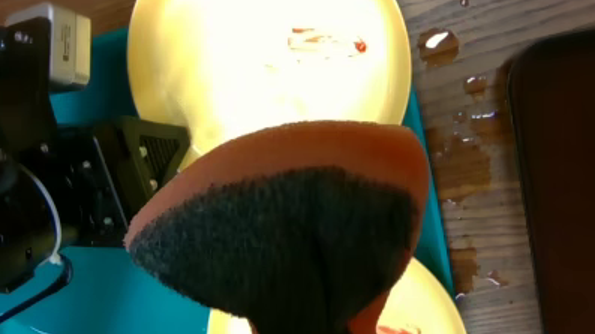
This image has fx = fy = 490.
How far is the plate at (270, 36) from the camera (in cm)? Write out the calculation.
Actual size ~ 17.4 cm
Edge pixels: (128, 55), (395, 4)
Size in the image = sqrt((395 - 128)**2 + (55 - 4)**2) = 272 px
Depth = focal length * actual size / size in the image = 490 * 17.4 / 272 = 31.3 cm
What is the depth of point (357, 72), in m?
0.311
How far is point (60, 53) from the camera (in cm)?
25.2
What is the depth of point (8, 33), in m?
0.243
